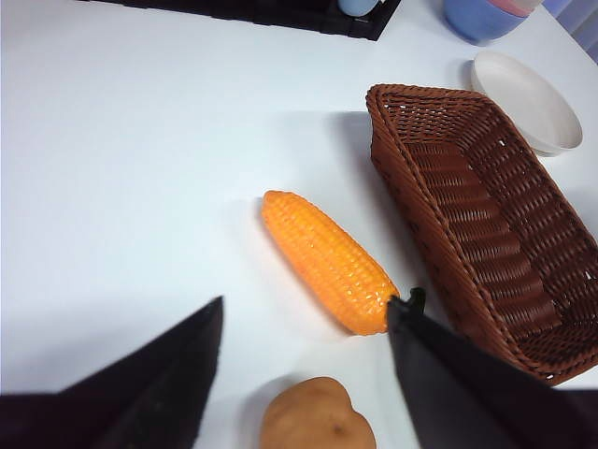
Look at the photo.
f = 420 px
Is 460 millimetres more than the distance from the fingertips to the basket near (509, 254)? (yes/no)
yes
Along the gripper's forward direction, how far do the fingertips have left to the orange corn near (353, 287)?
146 millimetres
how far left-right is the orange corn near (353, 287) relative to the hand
33 millimetres right
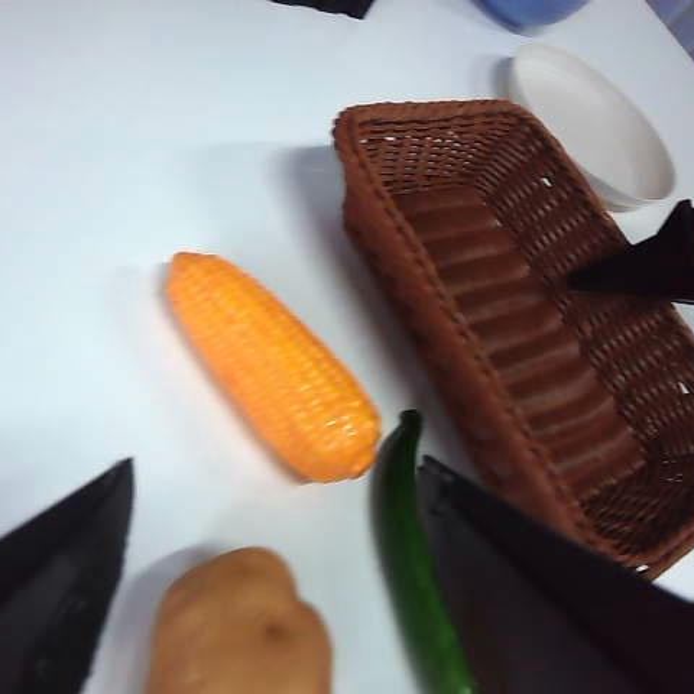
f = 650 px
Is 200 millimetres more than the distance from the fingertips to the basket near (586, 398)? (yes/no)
no
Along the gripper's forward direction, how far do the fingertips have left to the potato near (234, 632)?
53 millimetres
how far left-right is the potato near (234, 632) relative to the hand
14 millimetres left
